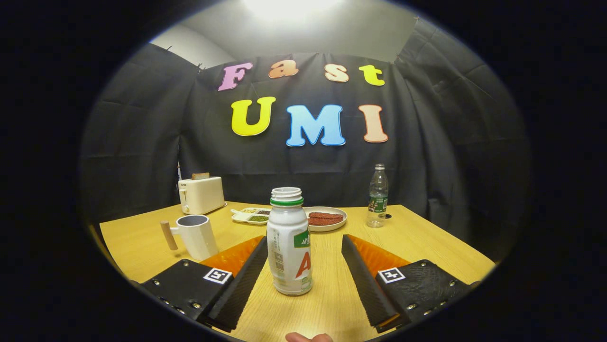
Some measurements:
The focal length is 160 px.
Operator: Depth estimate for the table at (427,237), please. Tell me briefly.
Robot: The depth of the table at (427,237) is 31.4 centimetres.
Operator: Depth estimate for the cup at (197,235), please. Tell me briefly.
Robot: The depth of the cup at (197,235) is 22.5 centimetres.
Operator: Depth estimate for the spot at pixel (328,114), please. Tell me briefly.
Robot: The depth of the spot at pixel (328,114) is 89.9 centimetres.
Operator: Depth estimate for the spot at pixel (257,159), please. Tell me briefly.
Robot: The depth of the spot at pixel (257,159) is 93.3 centimetres.
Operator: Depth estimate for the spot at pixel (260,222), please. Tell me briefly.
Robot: The depth of the spot at pixel (260,222) is 48.6 centimetres.
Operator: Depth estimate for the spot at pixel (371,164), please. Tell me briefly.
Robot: The depth of the spot at pixel (371,164) is 89.1 centimetres.
